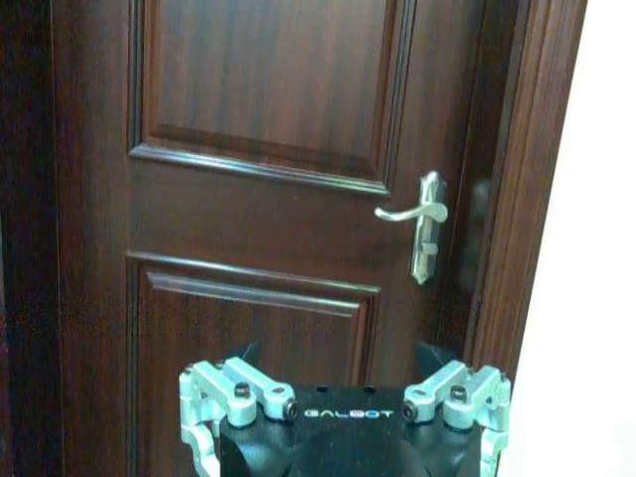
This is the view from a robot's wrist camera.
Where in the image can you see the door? (268, 149)
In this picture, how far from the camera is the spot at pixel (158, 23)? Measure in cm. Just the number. 52.2
